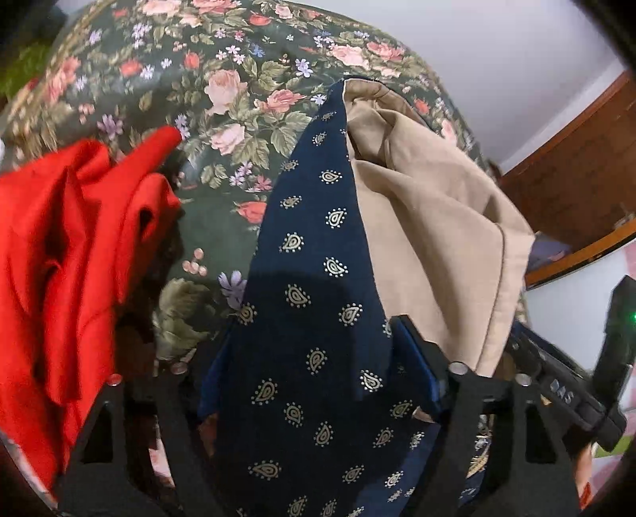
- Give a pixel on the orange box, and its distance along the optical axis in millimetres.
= Not in this picture
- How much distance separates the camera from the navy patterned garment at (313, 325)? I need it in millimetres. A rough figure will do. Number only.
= 98
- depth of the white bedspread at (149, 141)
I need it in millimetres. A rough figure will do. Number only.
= Not in the image
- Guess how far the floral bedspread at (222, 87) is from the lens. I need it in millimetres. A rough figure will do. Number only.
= 179
